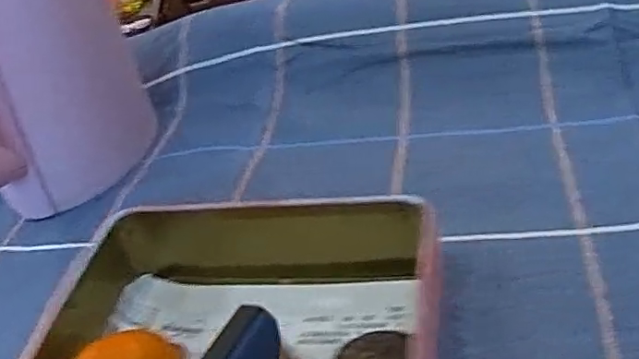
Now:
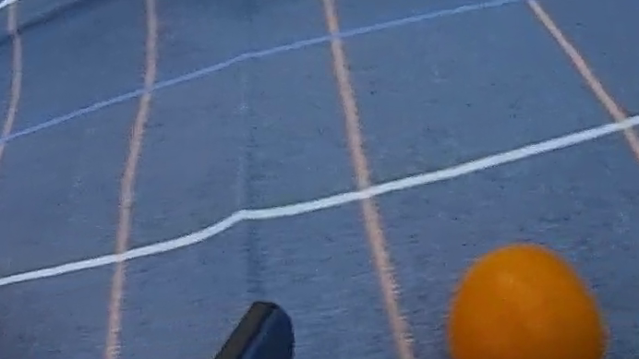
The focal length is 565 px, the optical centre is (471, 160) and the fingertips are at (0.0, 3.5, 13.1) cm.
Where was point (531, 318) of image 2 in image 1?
out of view
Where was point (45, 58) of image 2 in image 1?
[436, 83]
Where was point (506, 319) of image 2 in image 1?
out of view
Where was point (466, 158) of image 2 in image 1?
out of view
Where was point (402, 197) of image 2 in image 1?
out of view
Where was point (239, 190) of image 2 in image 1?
out of view
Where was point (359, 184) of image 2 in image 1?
out of view
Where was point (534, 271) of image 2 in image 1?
out of view
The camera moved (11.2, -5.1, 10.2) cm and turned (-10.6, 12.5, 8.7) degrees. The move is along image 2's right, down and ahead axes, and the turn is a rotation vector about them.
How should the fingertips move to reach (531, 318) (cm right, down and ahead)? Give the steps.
Same point in image 1: out of view, so can't triangulate
Depth by eye ≈ 11.3 cm
Right of the camera = (x - centre x) · depth / focal length = (531 - 471) · 11.3 / 565 = 1.2 cm
Down from the camera = (y - centre y) · depth / focal length = (318 - 160) · 11.3 / 565 = 3.2 cm
Offset = (right, down, depth) - fingertips = (1.2, 3.2, 11.3) - (0.0, 3.5, 13.1) = (1.2, -0.3, -1.8) cm
Would closing now pinch that exact spot? yes
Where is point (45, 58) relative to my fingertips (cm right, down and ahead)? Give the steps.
Same point in image 1: (436, 83)
Lens distortion: too large to triangulate
Depth by eye ≈ 22.9 cm
Right of the camera ≈ -22.1 cm
Down from the camera ≈ -5.3 cm
Offset = (right, down, depth) - fingertips = (-22.1, -5.3, 22.9) - (0.0, 3.5, 13.1) = (-22.1, -8.8, 9.8) cm
Would closing now pinch that exact spot? no
